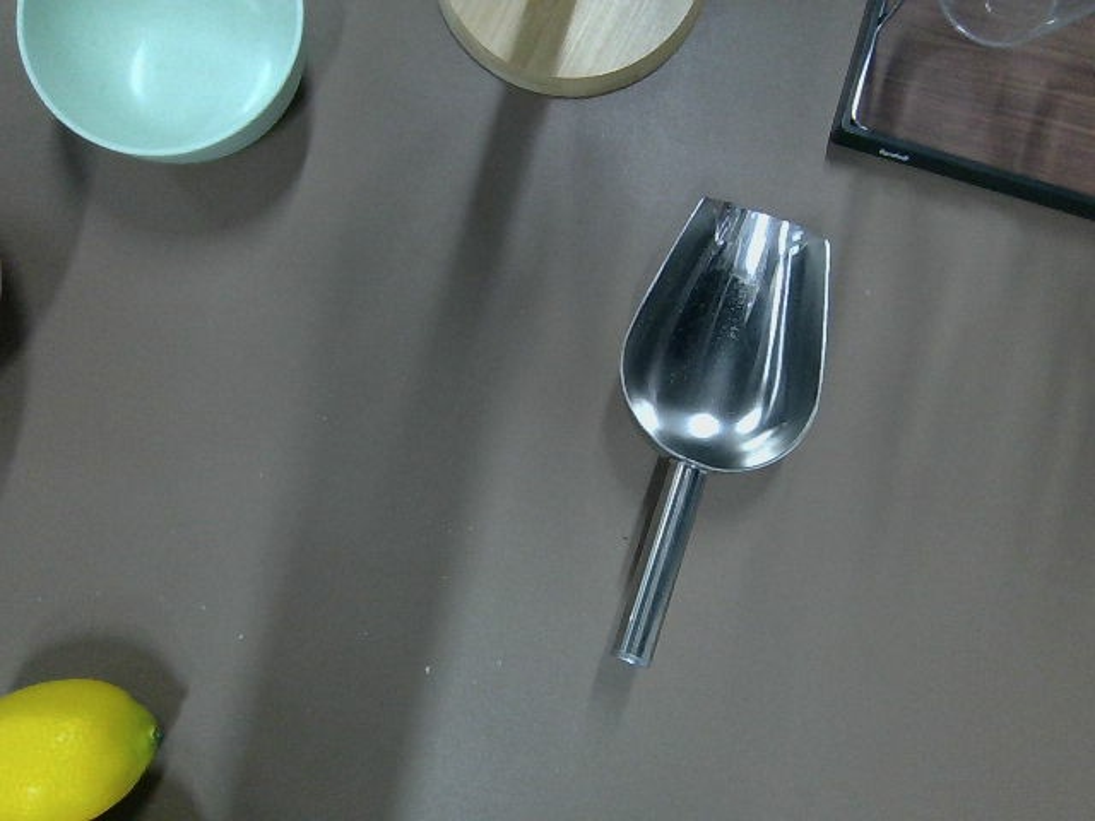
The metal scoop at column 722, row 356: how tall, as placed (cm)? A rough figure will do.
5 centimeters
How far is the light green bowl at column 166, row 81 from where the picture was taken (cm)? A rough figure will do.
42 centimeters
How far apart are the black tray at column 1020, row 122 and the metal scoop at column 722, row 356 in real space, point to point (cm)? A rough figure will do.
21 centimeters
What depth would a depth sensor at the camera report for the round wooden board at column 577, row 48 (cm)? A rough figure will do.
42 centimeters
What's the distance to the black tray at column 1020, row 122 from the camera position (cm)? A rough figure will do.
42 centimeters
